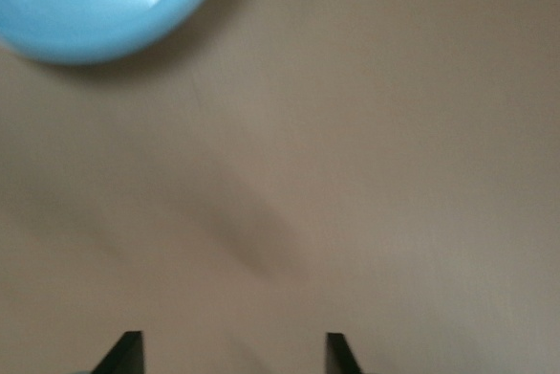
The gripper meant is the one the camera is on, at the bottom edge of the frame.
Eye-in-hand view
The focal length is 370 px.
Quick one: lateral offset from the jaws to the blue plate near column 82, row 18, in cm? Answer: Best guess: 9.0 centimeters left.
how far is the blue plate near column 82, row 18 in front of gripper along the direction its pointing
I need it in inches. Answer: I'd say 2.5 inches.
